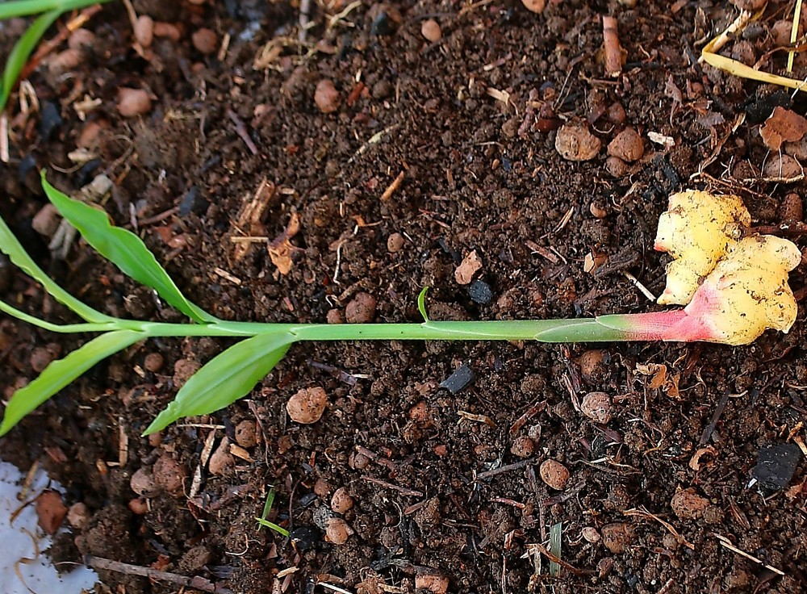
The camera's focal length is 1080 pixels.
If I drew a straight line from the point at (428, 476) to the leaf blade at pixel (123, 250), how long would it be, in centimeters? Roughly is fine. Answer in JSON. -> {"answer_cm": 13}
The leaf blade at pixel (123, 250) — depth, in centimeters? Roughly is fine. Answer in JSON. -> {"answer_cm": 38}
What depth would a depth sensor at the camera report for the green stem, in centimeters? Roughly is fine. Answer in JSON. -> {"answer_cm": 36}
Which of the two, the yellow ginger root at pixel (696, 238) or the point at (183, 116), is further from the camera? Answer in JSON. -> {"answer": "point at (183, 116)"}
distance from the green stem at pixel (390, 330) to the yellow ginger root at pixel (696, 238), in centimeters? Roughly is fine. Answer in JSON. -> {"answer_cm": 10}
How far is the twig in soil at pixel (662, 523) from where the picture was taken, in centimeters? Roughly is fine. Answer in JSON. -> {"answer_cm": 34}
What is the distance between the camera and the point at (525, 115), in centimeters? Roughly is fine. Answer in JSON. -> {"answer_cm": 38}
